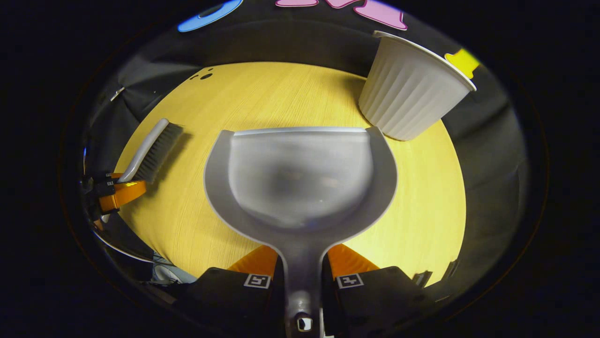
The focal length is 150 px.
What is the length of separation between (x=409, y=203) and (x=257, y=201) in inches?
9.17

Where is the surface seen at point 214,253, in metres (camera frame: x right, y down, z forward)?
(-0.120, 0.128, 0.154)

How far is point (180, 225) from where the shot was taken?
16.3 centimetres

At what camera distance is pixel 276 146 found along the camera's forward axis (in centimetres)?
18.2

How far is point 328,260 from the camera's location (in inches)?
3.60

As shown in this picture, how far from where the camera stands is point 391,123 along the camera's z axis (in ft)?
0.713

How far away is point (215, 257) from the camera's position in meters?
0.151

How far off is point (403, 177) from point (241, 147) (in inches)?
10.27

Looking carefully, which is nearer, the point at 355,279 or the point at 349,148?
the point at 355,279

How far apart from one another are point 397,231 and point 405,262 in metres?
0.070

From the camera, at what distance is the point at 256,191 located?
0.168 metres

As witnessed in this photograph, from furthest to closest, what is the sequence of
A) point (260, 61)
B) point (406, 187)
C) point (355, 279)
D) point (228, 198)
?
point (260, 61), point (406, 187), point (228, 198), point (355, 279)

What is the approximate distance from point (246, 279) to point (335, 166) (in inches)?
6.13

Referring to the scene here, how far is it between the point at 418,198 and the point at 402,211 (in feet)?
0.161

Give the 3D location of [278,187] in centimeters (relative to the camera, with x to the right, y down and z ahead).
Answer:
(-2.6, 1.9, 17.1)

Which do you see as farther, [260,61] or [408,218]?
[260,61]

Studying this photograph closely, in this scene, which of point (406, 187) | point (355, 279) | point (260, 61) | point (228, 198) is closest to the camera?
point (355, 279)

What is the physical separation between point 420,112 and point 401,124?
0.048 meters

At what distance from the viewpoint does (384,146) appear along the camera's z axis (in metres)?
0.155

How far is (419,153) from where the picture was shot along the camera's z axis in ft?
0.779

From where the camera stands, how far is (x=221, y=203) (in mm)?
133

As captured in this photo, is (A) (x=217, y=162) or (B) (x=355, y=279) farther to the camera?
(A) (x=217, y=162)

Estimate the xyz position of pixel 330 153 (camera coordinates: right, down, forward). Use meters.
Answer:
(0.035, -0.026, 0.178)
